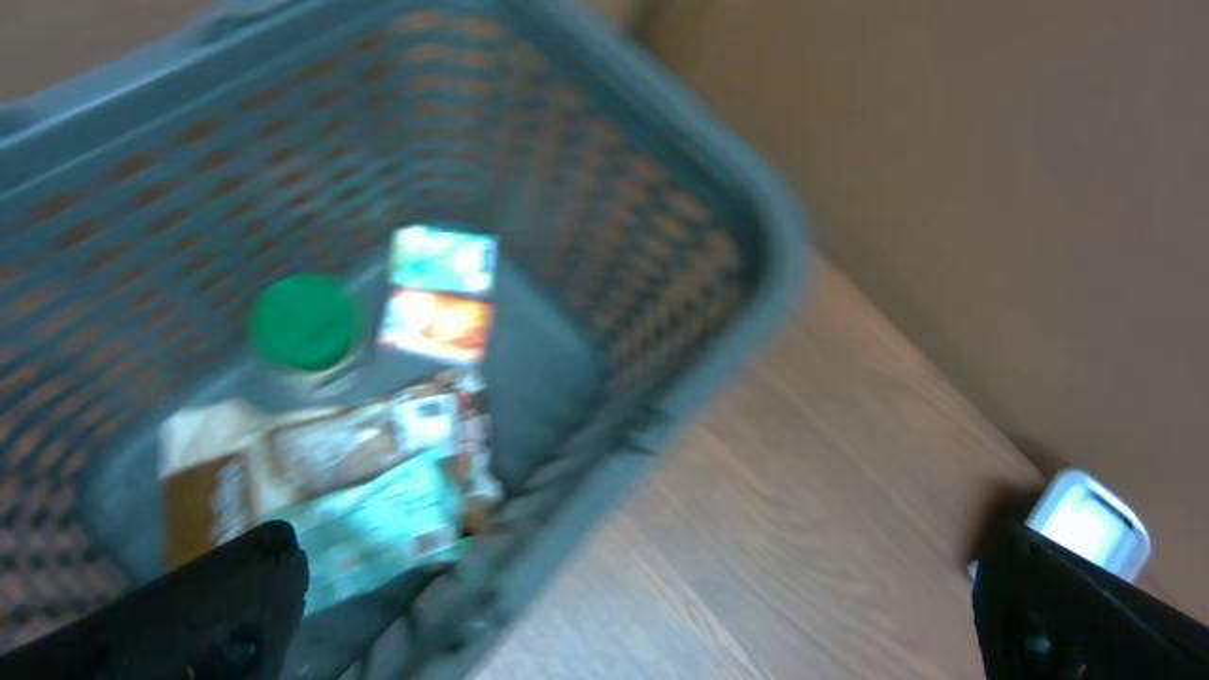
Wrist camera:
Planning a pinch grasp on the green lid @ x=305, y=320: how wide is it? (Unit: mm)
70mm
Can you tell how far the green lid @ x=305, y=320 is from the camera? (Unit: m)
0.414m
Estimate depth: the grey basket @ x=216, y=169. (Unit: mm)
340mm
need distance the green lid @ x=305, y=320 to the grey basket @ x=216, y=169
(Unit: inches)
4.4in
